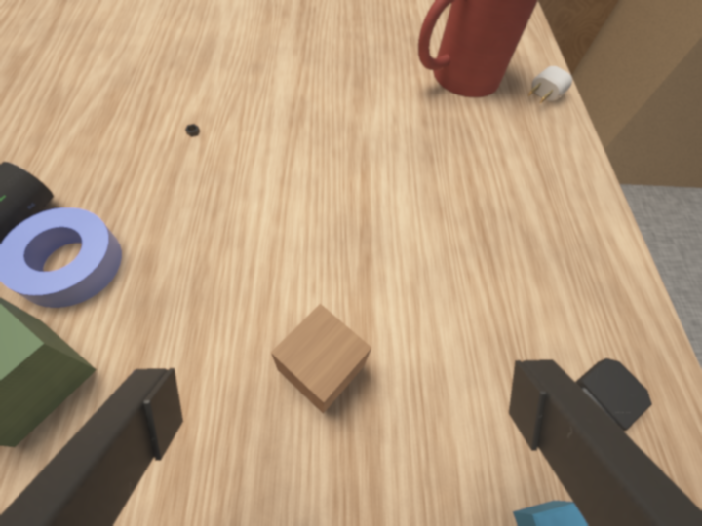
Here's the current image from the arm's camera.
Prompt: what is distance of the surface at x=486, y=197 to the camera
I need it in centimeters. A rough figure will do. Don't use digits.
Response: Thirty centimetres

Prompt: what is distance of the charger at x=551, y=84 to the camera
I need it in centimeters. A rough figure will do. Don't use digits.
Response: Thirty-five centimetres

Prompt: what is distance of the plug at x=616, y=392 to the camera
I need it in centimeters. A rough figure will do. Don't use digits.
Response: Twenty-two centimetres

